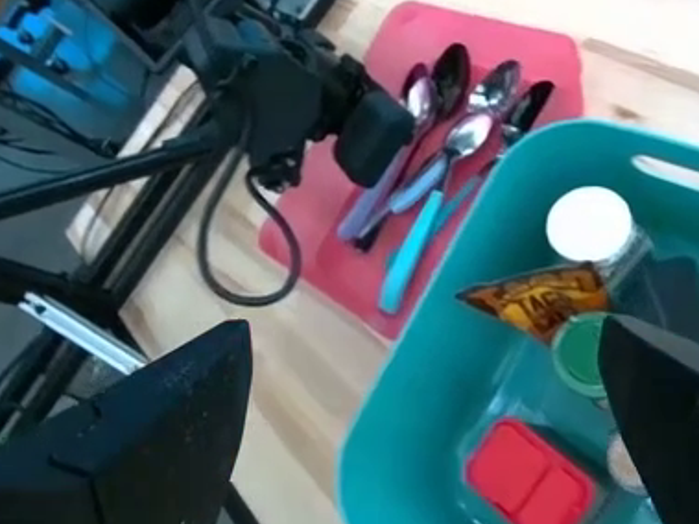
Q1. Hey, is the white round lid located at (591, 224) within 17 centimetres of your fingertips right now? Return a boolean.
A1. False

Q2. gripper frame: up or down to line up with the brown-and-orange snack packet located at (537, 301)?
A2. down

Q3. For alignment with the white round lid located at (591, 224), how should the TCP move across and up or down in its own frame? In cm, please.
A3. right: 10, then down: 5

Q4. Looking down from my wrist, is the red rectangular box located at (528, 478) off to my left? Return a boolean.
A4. False

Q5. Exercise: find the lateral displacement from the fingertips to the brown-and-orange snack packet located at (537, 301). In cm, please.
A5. right: 8

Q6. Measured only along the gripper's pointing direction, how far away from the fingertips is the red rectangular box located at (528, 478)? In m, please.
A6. 0.17

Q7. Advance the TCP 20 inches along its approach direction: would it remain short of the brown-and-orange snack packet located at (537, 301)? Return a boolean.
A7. False

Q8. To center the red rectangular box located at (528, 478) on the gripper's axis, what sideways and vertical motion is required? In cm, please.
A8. right: 7, then down: 18

